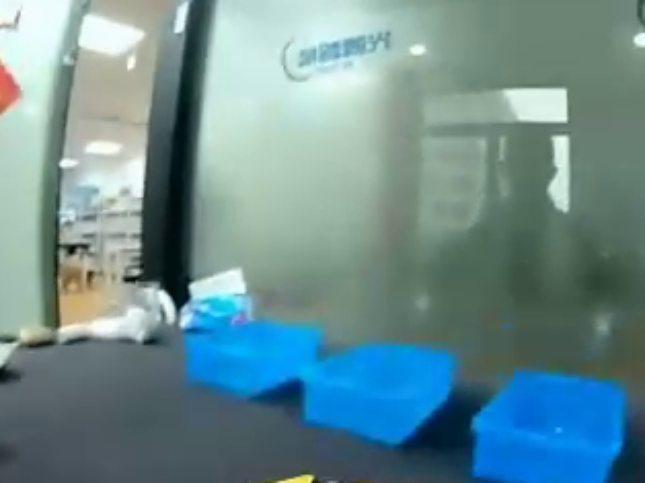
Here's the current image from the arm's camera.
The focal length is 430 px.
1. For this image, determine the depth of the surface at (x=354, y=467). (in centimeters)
32.1 centimeters, roughly.
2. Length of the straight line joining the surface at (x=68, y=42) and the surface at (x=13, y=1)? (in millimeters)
Close to 357 millimeters.
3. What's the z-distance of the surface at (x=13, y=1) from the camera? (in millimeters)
It's about 1303 millimeters away.
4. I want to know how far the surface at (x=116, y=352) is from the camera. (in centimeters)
It's roughly 60.9 centimeters from the lens.
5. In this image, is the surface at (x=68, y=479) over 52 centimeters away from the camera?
No
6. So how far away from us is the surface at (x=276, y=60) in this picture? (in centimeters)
84.0 centimeters.
